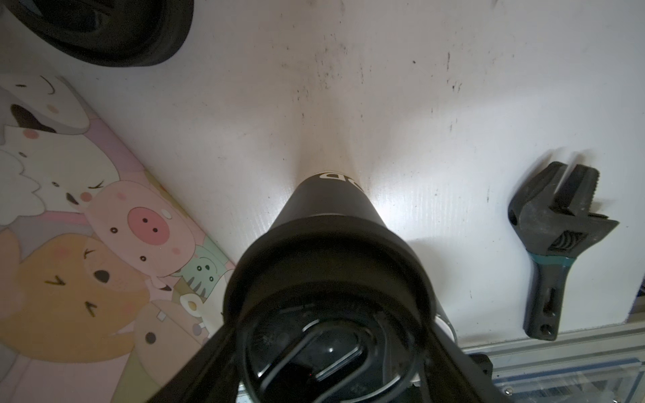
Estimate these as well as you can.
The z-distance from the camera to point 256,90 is 16.2 cm.
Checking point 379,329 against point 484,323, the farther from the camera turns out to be point 484,323.
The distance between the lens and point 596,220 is 18.6 cm.
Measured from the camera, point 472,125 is 17.3 cm away.
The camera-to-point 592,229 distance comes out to 18.8 cm.
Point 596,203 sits 19.9 cm from the camera.
